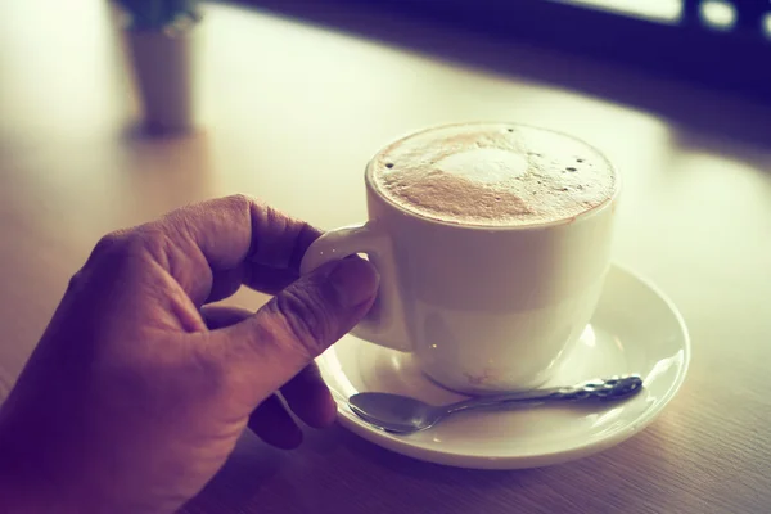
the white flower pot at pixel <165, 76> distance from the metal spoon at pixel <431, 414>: 32.9 cm.
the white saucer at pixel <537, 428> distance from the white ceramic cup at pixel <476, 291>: 5.6 cm.
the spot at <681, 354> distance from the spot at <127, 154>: 35.4 cm.
